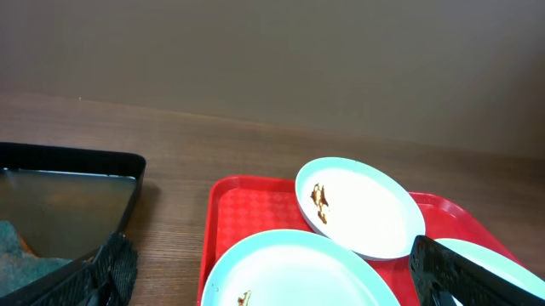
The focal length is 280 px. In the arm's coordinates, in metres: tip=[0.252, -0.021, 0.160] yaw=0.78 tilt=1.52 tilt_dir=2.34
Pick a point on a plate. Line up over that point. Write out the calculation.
Plate: pixel (286, 267)
Spot straight below the gripper: below the picture
Gap right in the picture: about 0.048 m
Gap up in the picture: about 0.130 m
Picture right, in the arm's axes = (cos(yaw), sin(yaw)) = (cos(0.78), sin(0.78)) = (0.711, 0.703)
Picture up, in the arm's axes = (-sin(yaw), cos(yaw)) = (-0.703, 0.711)
Move = gap right * picture right + gap up * picture up = 0.048 * (0.711, 0.703) + 0.130 * (-0.703, 0.711) = (-0.057, 0.126) m
Goal = tip + move = (0.252, -0.021) + (-0.057, 0.126) = (0.195, 0.105) m
Length of the move = sqrt((-0.057)^2 + 0.126^2) = 0.138 m
Lined up already (within 0.02 m)? 0.138 >= 0.02, so no
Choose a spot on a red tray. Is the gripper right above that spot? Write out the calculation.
Red tray: pixel (252, 204)
Spot straight below the gripper: below the picture
Gap right in the picture: about 0.006 m
Gap up in the picture: about 0.225 m
Picture right, in the arm's axes = (cos(yaw), sin(yaw)) = (cos(0.78), sin(0.78)) = (0.711, 0.703)
Picture up, in the arm's axes = (-sin(yaw), cos(yaw)) = (-0.703, 0.711)
Move = gap right * picture right + gap up * picture up = 0.006 * (0.711, 0.703) + 0.225 * (-0.703, 0.711) = (-0.154, 0.164) m
Goal = tip + move = (0.252, -0.021) + (-0.154, 0.164) = (0.098, 0.143) m
Length of the move = sqrt((-0.154)^2 + 0.164^2) = 0.225 m
Lined up (within 0.02 m)? 0.225 >= 0.02, so no
